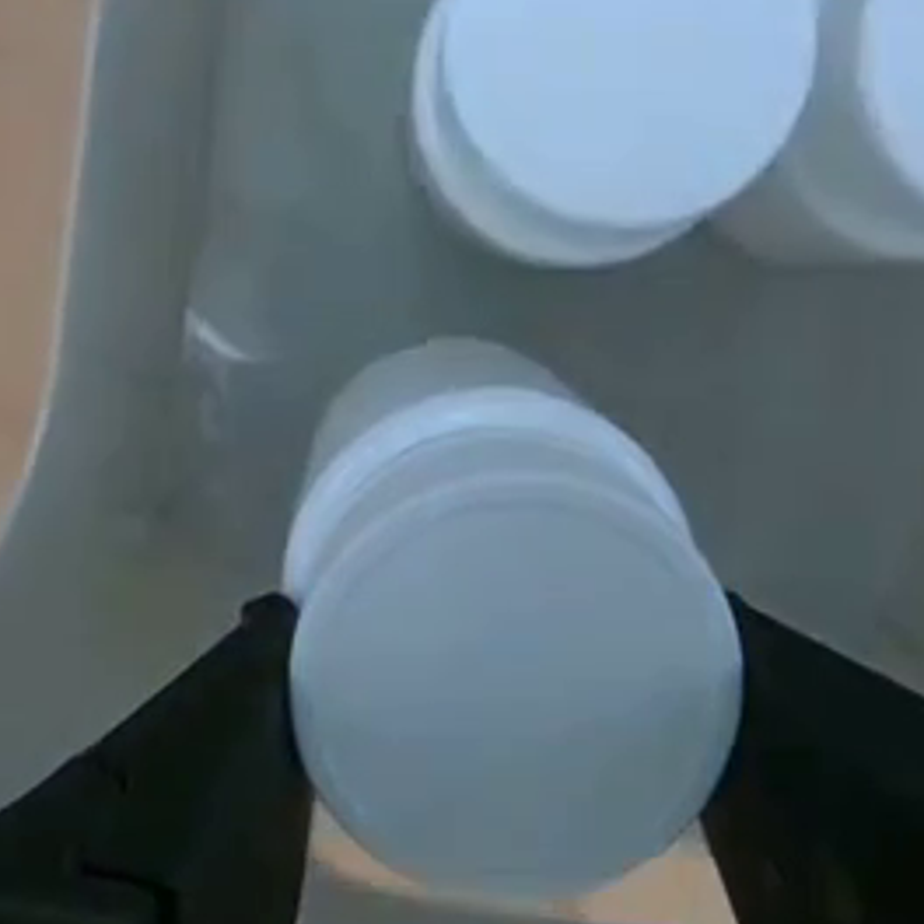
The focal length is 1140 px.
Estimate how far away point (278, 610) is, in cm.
9.9
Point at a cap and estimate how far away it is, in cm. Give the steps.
Location: (722, 712)
Edges: (516, 477), (516, 894)
Size in the image = 894 - 477 = 417 px
Real size ≈ 3.1 cm
Depth = focal length · real size / size in the image = 1140 · 3.1 / 417 = 8.5 cm
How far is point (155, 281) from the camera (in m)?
0.16
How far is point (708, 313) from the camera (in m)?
0.18
